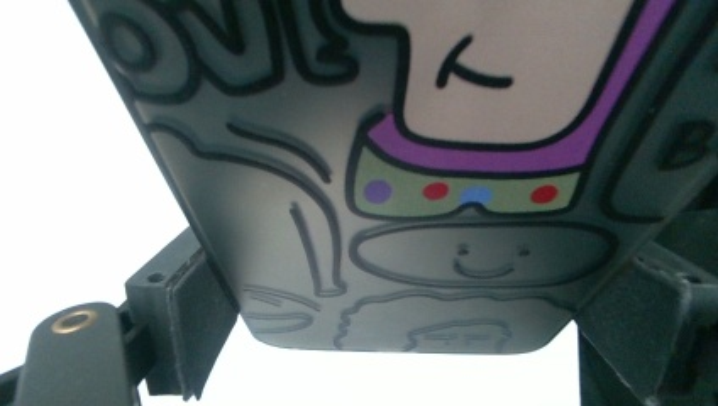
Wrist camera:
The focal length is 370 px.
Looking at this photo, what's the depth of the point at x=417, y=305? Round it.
about 0.08 m
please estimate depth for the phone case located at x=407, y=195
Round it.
about 0.05 m
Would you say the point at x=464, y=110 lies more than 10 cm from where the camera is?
no
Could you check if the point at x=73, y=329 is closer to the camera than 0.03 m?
no
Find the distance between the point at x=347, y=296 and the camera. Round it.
about 0.08 m
